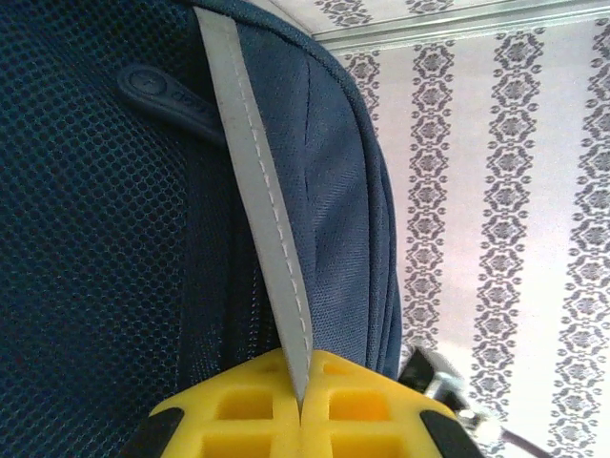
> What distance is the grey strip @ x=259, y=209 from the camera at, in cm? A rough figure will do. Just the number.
8
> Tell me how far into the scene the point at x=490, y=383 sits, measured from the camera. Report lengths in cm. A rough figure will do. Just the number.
71
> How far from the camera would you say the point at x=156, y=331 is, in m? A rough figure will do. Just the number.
0.09
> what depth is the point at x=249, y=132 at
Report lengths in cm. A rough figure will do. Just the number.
9
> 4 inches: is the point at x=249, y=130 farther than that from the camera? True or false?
False.
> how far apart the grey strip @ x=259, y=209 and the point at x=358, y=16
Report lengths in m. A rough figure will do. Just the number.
0.69
